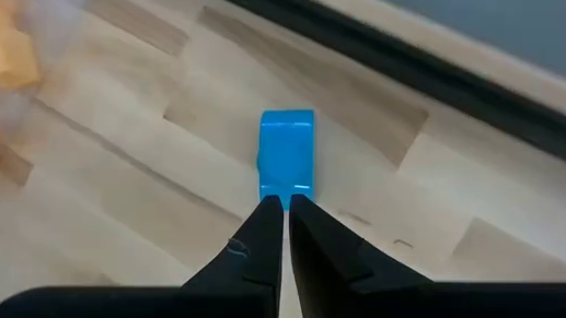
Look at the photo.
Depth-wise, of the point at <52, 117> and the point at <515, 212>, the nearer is the point at <515, 212>.
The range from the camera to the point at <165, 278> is 27 centimeters.
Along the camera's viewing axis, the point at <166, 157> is 27 centimeters out.
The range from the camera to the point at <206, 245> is 27 centimeters.
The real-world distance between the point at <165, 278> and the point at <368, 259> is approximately 24 centimeters.
